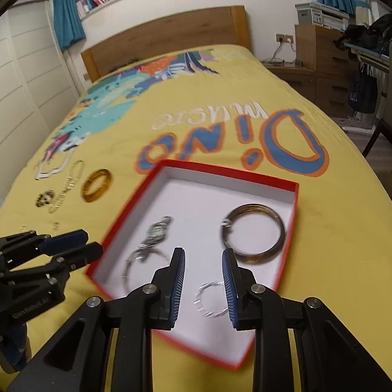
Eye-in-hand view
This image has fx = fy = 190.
Which is closer to the camera if you compare the silver watch near (x=158, y=232) and the spot at (x=223, y=124)? Tell me briefly. Going with the silver watch near (x=158, y=232).
Depth of the red box near (x=229, y=172) from the viewer? Tell me briefly. Approximately 23.7 centimetres.
which of the spot at (x=67, y=96) and the spot at (x=234, y=165) does the camera see from farther away
Tell me briefly. The spot at (x=67, y=96) is further.
How far from the camera would you say the spot at (x=274, y=166) is? Tell me briefly. 26.1 centimetres.
